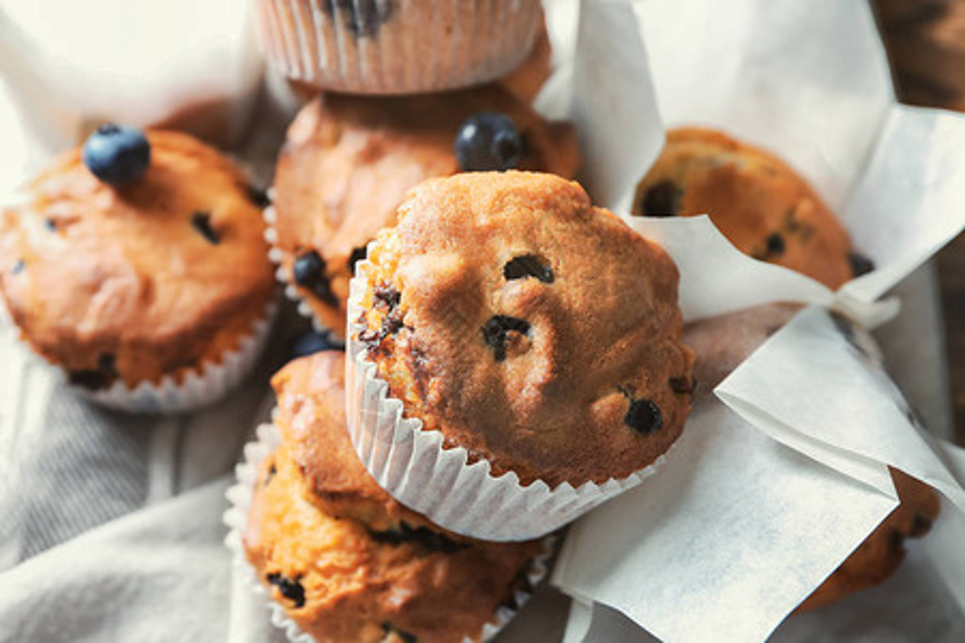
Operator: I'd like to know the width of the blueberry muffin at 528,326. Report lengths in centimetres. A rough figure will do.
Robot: 7 centimetres.
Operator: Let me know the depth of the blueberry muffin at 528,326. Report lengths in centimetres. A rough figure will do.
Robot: 28 centimetres.
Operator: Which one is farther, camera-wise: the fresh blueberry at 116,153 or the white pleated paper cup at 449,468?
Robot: The fresh blueberry.
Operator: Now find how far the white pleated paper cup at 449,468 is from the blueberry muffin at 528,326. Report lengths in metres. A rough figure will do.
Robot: 0.03 metres.
